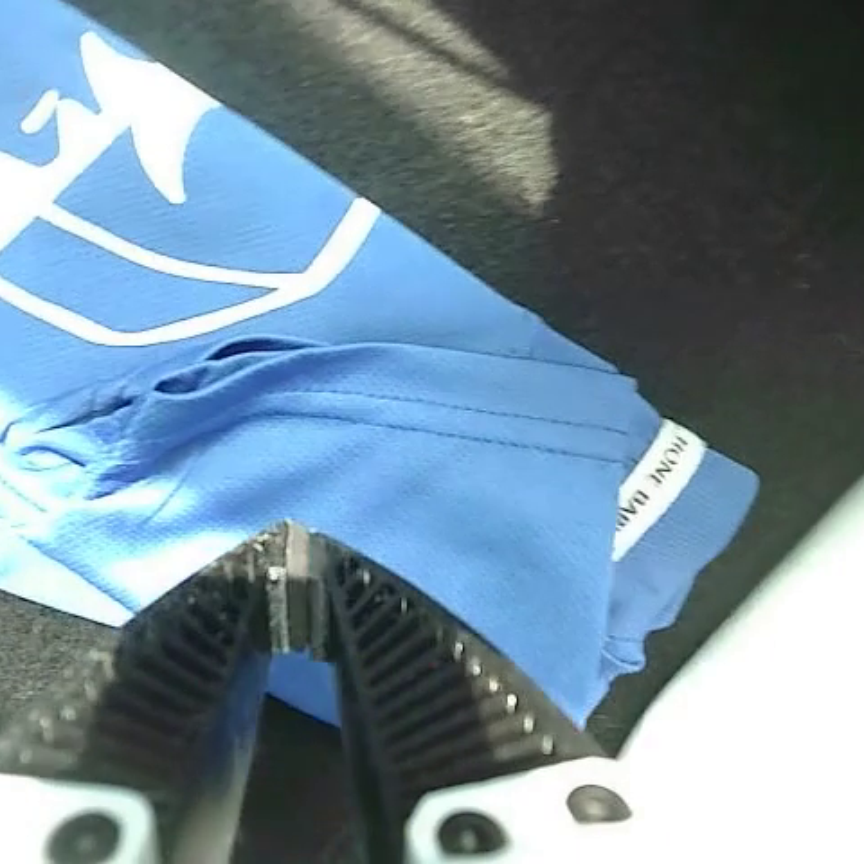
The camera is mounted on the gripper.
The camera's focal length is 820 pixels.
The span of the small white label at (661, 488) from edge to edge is 12 mm.
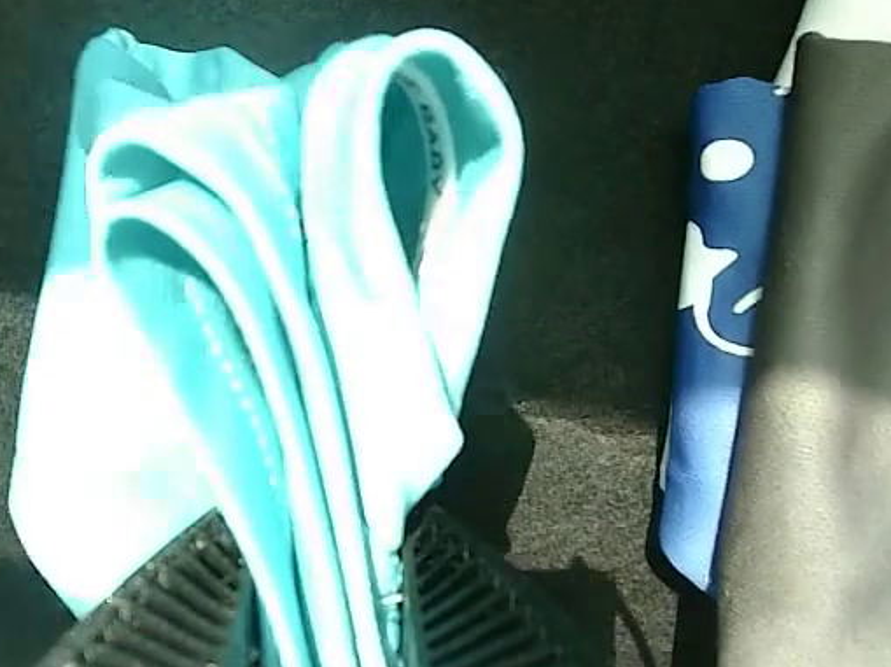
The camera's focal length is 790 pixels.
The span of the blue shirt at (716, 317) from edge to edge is 20 mm.
